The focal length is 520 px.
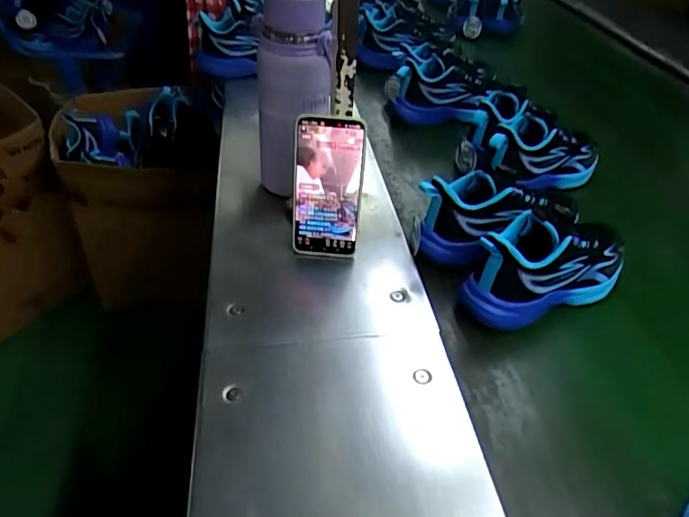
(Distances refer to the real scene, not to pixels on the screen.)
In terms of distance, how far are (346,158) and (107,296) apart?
3.741 ft

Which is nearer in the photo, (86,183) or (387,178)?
(387,178)

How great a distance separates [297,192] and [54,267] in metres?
1.073

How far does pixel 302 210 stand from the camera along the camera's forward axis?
609 millimetres

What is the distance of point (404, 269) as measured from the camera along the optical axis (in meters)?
0.622

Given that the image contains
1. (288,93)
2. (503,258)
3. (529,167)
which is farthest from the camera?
(529,167)

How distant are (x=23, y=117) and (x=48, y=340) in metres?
0.673

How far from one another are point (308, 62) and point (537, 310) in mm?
387

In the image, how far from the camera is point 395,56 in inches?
42.80

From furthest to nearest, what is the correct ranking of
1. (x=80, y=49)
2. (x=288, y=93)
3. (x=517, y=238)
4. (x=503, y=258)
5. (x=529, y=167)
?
(x=80, y=49), (x=529, y=167), (x=288, y=93), (x=517, y=238), (x=503, y=258)

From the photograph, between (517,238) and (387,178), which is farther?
(387,178)

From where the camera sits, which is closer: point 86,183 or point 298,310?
point 298,310

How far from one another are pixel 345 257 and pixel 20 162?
35.63 inches

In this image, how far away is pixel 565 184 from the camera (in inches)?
31.45

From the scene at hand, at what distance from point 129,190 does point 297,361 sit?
0.828 meters

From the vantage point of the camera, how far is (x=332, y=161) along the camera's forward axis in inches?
22.96

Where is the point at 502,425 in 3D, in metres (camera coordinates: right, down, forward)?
(0.147, 0.156, 0.482)

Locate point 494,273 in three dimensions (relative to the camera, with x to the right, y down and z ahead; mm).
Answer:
(155, 15, 535)

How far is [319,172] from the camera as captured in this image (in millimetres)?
590

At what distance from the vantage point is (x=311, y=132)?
56.5 cm

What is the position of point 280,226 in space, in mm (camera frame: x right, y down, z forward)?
(-82, -41, 660)

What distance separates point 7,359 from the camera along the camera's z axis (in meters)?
1.565

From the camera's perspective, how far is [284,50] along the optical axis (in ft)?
1.950
